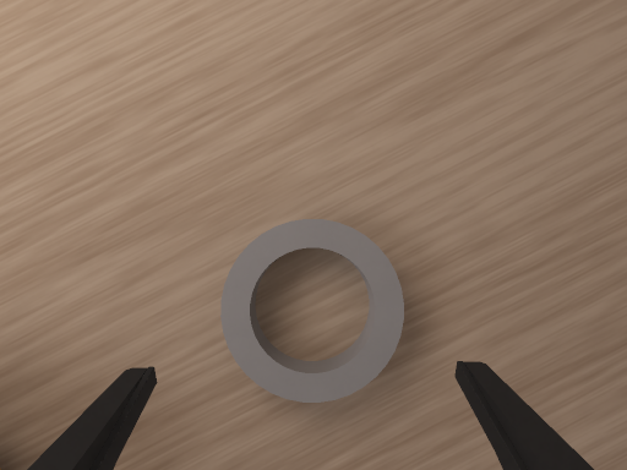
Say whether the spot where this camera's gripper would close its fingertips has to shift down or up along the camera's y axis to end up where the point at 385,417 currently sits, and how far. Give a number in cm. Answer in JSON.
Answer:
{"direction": "down", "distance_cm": 8.5}

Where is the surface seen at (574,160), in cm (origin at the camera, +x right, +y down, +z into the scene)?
(17.7, -5.0, 26.2)

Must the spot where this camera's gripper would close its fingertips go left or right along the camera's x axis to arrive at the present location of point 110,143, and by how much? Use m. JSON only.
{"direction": "left", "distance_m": 0.134}

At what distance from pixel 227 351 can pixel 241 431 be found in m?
0.053

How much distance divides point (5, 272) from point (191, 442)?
0.549 ft

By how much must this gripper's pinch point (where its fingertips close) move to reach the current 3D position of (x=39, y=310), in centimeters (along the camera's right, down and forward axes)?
(-18.0, 1.3, 15.2)

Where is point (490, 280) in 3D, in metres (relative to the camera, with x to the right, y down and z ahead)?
(0.119, 0.031, 0.260)

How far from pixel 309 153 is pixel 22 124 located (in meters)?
0.193

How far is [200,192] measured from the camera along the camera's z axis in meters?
0.259

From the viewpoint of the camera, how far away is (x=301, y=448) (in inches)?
10.11

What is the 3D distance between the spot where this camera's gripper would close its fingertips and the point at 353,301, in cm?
15.7

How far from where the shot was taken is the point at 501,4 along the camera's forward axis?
0.863 ft

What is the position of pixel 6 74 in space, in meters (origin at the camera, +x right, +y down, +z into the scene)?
(-0.206, -0.108, 0.260)

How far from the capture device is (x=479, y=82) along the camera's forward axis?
10.31 inches

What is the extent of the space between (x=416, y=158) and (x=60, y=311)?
0.849 ft

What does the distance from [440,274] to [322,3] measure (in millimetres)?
200

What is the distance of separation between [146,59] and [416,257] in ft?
0.740

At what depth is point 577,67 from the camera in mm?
263

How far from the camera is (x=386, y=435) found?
25.7cm

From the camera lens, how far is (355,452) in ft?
0.843

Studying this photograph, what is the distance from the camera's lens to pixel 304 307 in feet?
0.848

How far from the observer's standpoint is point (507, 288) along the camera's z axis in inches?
10.22
